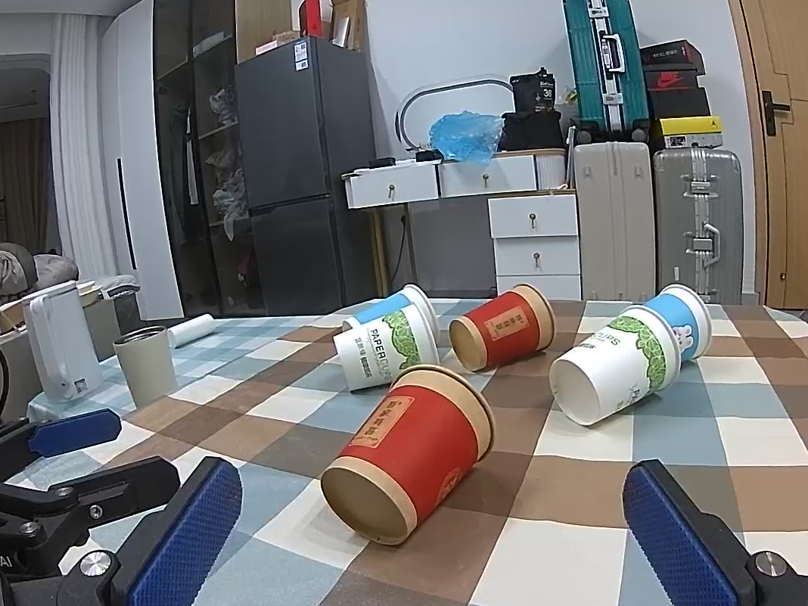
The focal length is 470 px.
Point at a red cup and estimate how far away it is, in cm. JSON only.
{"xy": [430, 430], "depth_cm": 23.9}
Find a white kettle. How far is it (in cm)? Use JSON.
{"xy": [60, 337], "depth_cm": 68.0}
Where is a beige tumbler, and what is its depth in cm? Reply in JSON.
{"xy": [144, 355], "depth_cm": 56.0}
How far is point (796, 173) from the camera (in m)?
1.650
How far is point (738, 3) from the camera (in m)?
1.465
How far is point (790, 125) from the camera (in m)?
1.584
